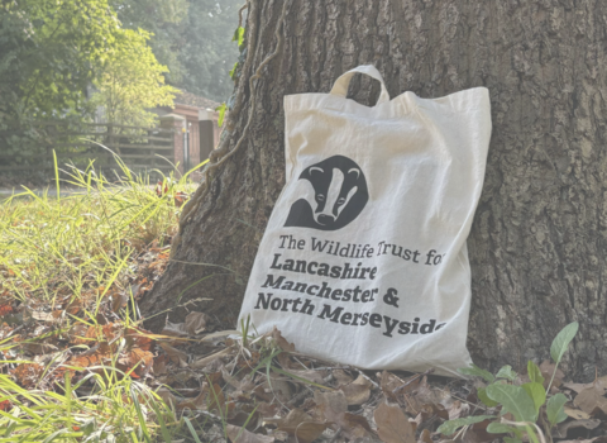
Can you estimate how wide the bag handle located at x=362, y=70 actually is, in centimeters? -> About 7.7 centimeters, judging by the image.
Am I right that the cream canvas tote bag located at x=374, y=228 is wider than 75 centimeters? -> no
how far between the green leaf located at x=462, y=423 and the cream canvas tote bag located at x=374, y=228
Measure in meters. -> I'd say 0.364 meters.
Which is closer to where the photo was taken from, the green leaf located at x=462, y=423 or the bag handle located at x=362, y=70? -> Pretty sure it's the green leaf.
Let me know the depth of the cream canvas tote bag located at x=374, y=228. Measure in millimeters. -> I'd estimate 1213 millimeters.
